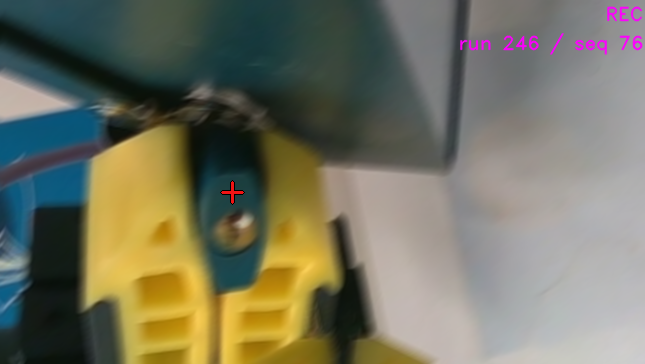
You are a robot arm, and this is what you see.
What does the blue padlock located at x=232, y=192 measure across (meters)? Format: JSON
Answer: {"answer_m": 0.013}
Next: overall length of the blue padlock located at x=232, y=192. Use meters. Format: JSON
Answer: {"answer_m": 0.031}
